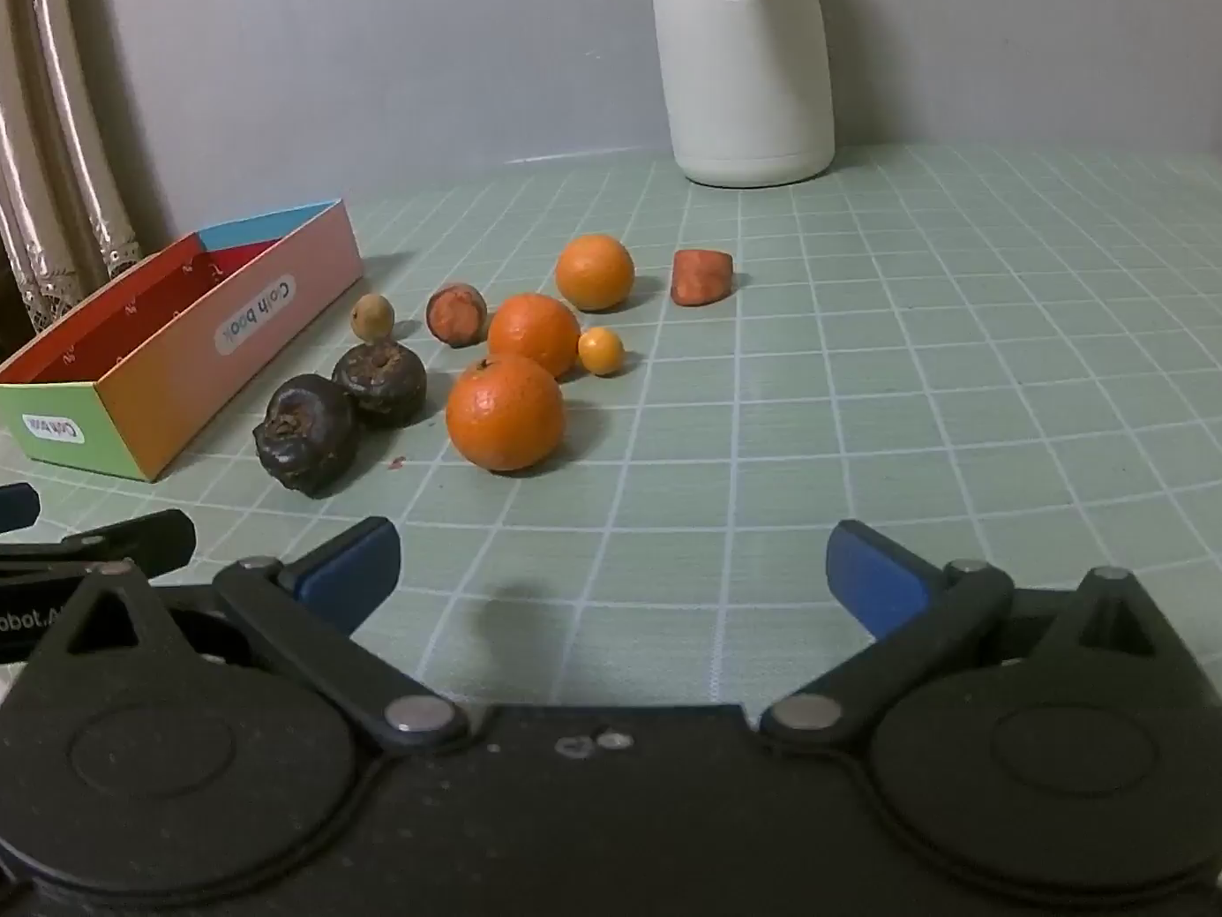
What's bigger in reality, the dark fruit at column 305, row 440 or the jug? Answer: jug
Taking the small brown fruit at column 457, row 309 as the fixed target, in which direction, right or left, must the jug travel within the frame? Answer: left
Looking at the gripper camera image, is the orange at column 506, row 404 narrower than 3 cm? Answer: No
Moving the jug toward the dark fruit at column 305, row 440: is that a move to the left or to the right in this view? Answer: left
